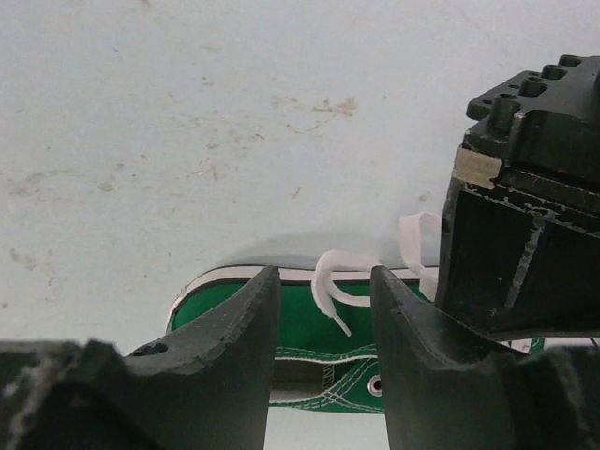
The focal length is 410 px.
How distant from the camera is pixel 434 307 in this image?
0.099 meters

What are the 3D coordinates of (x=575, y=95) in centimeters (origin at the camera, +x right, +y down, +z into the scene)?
(5.8, -2.7, 8.1)

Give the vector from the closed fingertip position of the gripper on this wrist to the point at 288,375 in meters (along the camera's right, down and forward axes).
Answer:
(-0.014, 0.051, 0.036)

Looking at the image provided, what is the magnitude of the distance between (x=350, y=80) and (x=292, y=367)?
158 millimetres

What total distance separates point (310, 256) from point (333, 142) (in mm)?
68

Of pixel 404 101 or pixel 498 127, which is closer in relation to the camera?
pixel 498 127

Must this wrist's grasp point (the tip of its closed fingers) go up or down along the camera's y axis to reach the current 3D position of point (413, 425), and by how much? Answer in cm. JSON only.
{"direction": "down", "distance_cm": 2.0}

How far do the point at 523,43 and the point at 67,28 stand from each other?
0.846ft

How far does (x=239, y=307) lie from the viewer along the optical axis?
0.104 meters

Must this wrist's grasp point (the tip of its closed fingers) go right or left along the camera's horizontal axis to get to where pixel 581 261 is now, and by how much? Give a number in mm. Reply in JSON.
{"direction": "right", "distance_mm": 64}

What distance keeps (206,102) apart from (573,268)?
0.619 ft

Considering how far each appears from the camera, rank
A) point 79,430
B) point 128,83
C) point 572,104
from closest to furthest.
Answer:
point 79,430 < point 572,104 < point 128,83

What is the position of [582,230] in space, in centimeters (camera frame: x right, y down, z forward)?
(6.2, 0.1, 8.4)

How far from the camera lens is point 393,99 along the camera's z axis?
9.22 inches

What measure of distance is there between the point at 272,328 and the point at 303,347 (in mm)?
65

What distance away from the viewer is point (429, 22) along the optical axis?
23.1 centimetres

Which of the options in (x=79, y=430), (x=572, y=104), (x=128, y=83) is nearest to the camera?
(x=79, y=430)

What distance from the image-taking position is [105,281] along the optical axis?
8.94 inches

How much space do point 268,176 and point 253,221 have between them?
27mm

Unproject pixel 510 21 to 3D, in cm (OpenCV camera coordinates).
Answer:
(12.9, -12.5, 23.7)

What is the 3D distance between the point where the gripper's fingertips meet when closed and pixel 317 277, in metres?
0.057

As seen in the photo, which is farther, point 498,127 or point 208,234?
point 208,234

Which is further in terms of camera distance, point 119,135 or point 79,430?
point 119,135

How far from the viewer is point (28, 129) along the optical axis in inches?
8.41

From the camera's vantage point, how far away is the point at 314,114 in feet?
0.754

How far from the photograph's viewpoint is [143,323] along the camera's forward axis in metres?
0.232

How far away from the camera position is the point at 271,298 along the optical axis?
0.423ft
